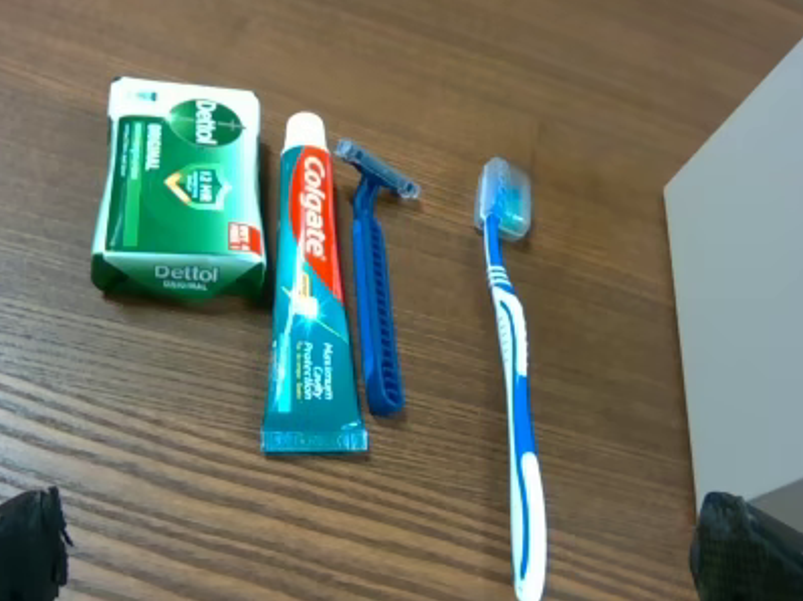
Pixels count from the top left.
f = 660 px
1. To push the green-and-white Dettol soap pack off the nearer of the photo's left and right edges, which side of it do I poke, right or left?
right
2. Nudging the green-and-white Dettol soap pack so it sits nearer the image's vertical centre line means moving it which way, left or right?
right
